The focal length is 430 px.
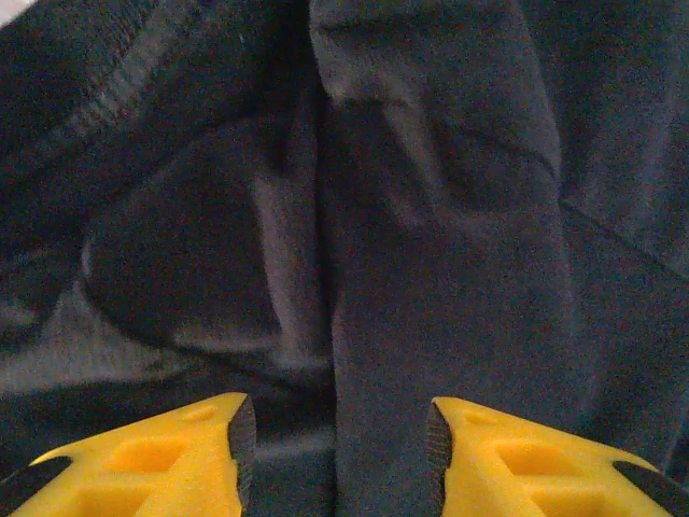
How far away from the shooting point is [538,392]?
0.13 metres

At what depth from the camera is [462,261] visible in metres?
0.11

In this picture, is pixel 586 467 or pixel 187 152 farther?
pixel 187 152

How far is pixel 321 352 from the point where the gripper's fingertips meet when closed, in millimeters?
20

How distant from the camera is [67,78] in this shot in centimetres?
8.6

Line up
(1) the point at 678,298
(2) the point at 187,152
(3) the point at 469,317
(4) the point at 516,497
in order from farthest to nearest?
(1) the point at 678,298
(3) the point at 469,317
(2) the point at 187,152
(4) the point at 516,497

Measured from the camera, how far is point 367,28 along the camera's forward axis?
3.63 inches

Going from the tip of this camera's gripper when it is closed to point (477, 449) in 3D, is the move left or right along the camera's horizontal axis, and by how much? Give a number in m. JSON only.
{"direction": "right", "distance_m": 0.022}

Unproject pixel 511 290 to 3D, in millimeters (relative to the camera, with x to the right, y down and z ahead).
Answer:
(50, 8, 121)

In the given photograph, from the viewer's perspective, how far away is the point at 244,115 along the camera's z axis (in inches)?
3.85

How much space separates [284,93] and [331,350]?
6.5 cm

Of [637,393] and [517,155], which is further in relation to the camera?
[637,393]

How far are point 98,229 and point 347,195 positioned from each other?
57 millimetres

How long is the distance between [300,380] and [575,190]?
0.323 feet

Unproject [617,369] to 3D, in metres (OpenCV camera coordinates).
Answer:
(0.100, 0.038, 0.149)

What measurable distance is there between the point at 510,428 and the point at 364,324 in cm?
4.4

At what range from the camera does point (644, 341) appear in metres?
0.15

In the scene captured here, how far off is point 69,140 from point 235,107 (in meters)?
0.04

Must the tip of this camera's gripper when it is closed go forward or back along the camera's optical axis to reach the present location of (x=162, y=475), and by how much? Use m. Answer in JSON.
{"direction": "back", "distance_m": 0.034}

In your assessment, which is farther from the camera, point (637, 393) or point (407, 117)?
point (637, 393)

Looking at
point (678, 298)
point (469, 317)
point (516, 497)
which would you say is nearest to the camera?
point (516, 497)

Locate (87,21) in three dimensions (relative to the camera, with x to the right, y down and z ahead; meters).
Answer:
(-0.050, -0.048, 0.084)

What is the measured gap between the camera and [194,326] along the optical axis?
0.10 metres

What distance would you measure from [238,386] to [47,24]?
0.09 m

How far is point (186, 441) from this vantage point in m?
0.07

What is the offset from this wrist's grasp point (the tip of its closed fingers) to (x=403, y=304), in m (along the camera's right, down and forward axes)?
(0.016, -0.023, 0.018)

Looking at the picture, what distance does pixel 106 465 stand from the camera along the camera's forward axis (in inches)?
2.48
